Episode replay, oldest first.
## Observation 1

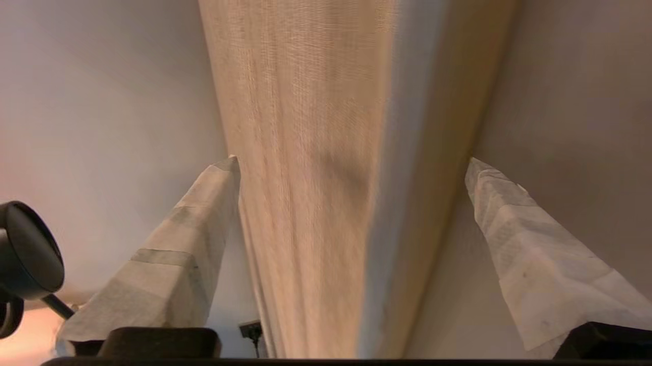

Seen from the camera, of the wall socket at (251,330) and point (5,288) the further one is the wall socket at (251,330).
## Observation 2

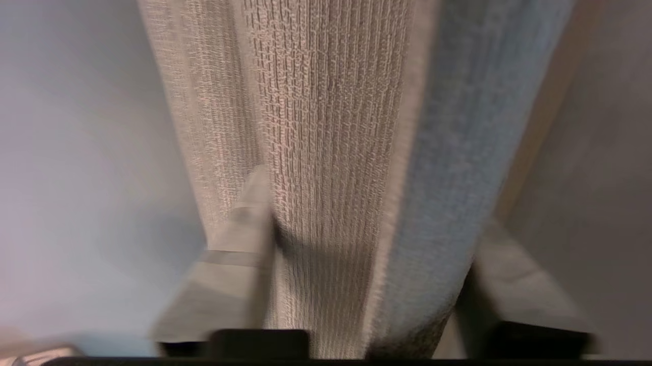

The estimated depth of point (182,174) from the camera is 54.4 cm.
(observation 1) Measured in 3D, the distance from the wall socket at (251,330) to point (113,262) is 41.0 cm.
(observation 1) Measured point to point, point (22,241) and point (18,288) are 5.6 cm apart.
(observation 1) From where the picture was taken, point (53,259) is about 46.3 cm away.
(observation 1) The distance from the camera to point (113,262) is 75.2 cm.
